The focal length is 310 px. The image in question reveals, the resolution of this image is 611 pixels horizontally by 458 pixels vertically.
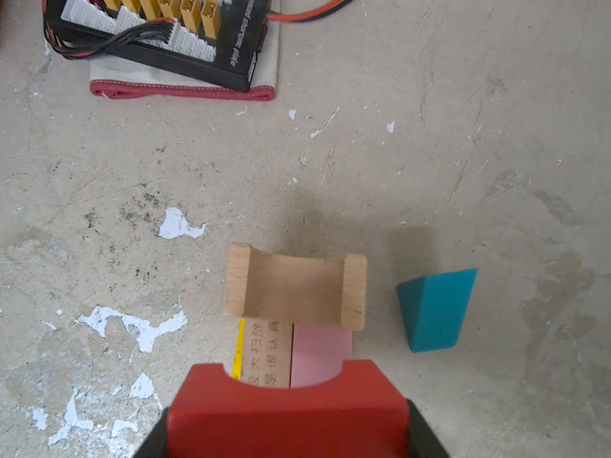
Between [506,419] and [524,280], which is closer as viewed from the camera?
[506,419]

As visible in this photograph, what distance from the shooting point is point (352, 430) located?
75 mm

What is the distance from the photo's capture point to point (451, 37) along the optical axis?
25.9 centimetres

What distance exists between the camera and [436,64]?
25.2cm

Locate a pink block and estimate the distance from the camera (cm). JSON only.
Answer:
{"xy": [320, 353], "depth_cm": 15.2}

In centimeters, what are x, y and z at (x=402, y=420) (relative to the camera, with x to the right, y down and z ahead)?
(2.4, 4.5, 7.8)

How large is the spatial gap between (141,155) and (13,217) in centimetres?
9.4

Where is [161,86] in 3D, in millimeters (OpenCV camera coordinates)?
(-103, -94, 219)

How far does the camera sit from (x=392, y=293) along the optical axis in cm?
20.8

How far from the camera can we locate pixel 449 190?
22.8cm

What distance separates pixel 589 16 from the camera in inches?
10.80

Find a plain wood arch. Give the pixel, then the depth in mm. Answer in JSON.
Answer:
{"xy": [294, 285], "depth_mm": 137}

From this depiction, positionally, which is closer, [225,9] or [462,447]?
[462,447]

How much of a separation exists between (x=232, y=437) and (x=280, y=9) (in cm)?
27.0

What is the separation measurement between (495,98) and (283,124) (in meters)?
0.158

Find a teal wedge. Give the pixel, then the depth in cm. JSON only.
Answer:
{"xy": [434, 309], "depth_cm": 18.3}

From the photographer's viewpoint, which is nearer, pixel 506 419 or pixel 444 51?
pixel 506 419

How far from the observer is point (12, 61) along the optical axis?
0.223 m

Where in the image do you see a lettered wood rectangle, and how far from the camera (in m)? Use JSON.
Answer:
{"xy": [265, 355], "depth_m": 0.150}

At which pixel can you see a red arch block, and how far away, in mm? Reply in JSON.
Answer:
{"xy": [286, 456], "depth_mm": 72}

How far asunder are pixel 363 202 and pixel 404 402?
0.152 m

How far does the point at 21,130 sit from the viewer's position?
8.33 inches
